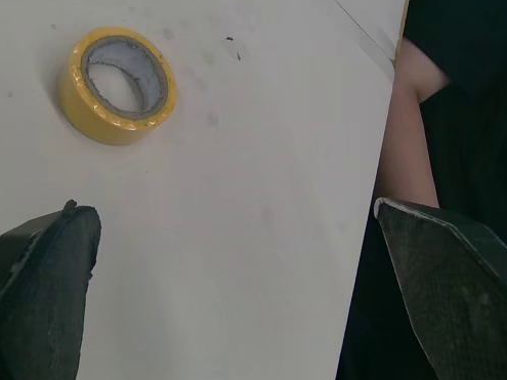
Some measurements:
Operator: Does the yellow tape roll measure less than 2 centimeters from side to side?
[1] No
[2] Yes
Robot: 1
Operator: Estimate the camera's range to the yellow tape roll.
[1] 6 centimeters
[2] 16 centimeters
[3] 10 centimeters
[4] 27 centimeters
Robot: 2
